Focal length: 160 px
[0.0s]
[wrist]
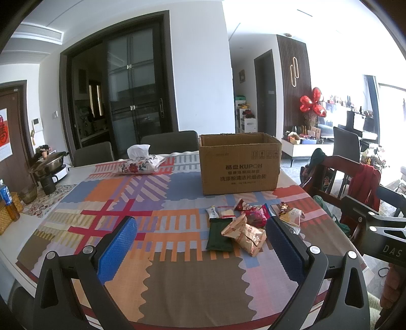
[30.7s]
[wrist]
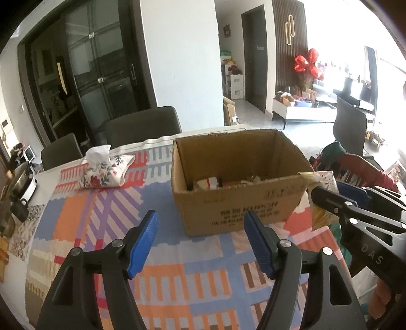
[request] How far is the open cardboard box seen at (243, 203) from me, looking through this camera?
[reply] 9.2 in
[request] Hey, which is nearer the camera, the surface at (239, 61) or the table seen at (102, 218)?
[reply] the table seen at (102, 218)
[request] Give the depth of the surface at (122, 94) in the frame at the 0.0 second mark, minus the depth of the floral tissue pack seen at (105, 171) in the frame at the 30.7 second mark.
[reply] 40.6 in
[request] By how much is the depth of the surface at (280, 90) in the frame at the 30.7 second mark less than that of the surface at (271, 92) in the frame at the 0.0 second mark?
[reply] 24.2 in
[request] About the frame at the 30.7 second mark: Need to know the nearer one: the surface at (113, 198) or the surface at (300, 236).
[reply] the surface at (300, 236)
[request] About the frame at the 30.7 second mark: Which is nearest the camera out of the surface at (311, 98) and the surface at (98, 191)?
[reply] the surface at (98, 191)
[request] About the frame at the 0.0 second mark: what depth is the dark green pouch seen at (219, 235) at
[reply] 12.0 in
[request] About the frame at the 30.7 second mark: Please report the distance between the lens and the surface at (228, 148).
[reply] 13.2 in
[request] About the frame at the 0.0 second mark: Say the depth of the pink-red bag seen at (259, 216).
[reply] 12.2 in
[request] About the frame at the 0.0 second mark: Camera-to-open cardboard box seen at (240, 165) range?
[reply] 16.2 in
